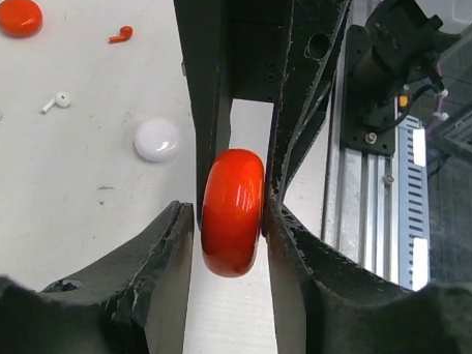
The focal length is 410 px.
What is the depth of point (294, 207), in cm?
45.0
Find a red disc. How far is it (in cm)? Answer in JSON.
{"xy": [232, 209], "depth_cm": 13.6}
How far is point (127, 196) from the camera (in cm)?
41.6
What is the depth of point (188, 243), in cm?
14.8
